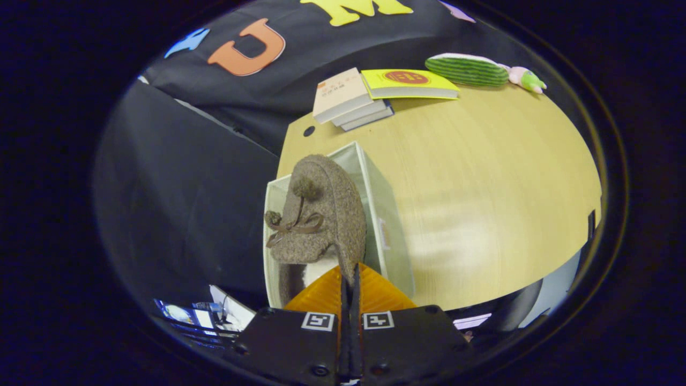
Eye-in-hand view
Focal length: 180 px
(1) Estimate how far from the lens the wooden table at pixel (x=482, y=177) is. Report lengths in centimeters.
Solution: 28.2 centimeters.
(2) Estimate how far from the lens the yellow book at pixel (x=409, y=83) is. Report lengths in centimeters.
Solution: 35.5 centimeters.
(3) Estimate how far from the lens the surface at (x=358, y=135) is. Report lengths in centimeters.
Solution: 49.5 centimeters.
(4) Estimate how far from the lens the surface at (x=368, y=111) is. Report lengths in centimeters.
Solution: 43.4 centimeters.
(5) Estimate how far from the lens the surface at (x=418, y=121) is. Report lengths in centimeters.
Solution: 41.0 centimeters.
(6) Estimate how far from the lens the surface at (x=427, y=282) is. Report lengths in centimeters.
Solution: 26.8 centimeters.
